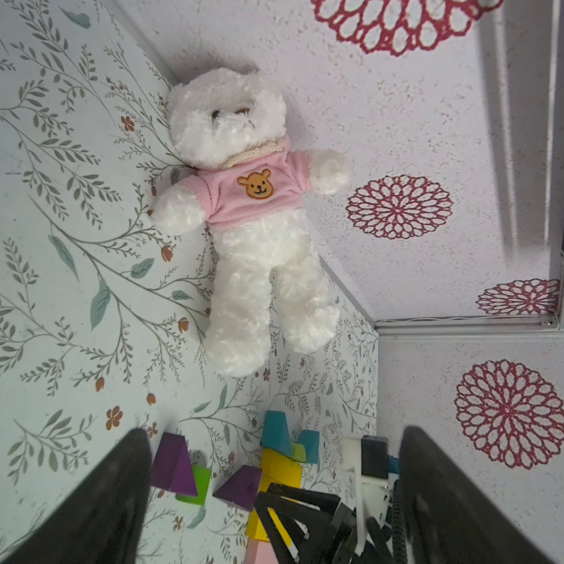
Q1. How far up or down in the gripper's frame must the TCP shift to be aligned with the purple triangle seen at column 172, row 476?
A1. down 22.5 centimetres

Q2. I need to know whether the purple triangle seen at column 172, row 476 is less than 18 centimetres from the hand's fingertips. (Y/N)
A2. N

